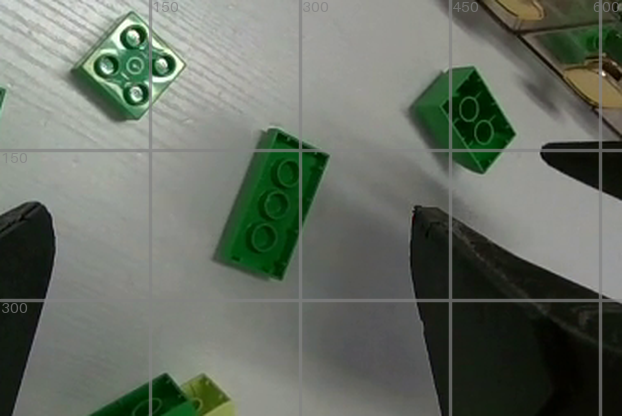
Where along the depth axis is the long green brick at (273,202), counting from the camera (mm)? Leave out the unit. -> 303
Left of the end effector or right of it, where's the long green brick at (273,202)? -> right
